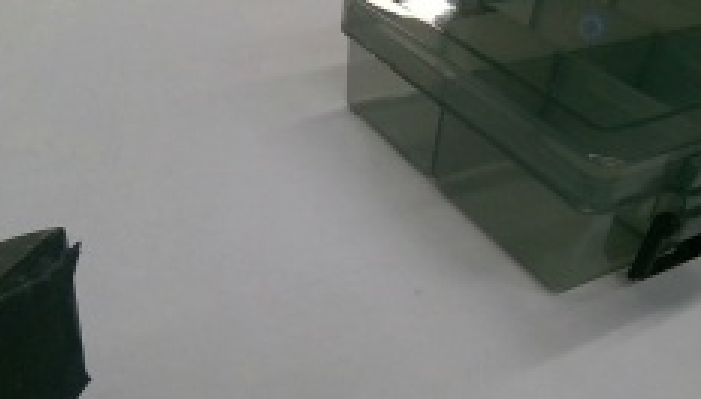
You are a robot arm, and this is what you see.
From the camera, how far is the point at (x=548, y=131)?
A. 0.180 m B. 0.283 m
A
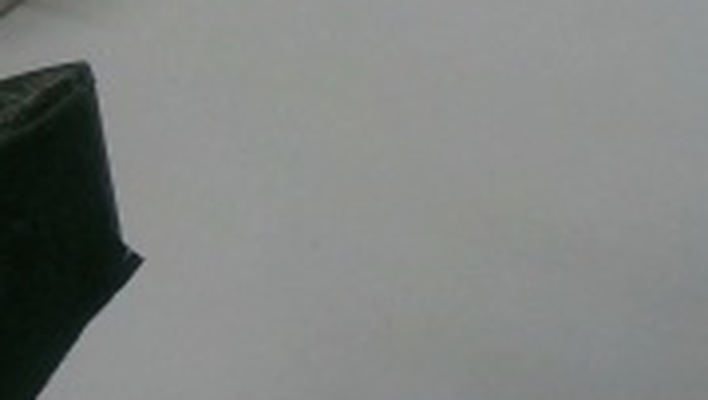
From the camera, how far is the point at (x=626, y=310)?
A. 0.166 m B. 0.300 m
A
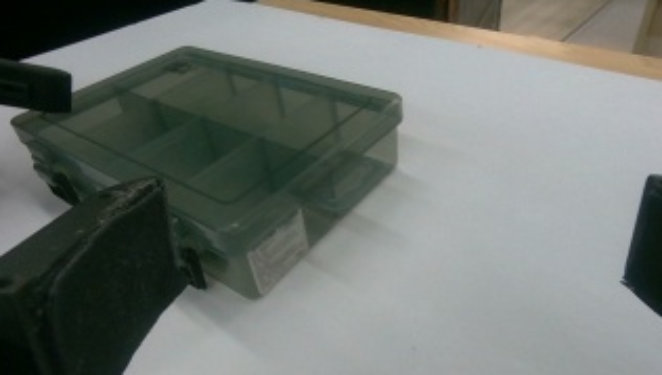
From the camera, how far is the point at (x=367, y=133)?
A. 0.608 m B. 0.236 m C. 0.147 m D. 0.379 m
B
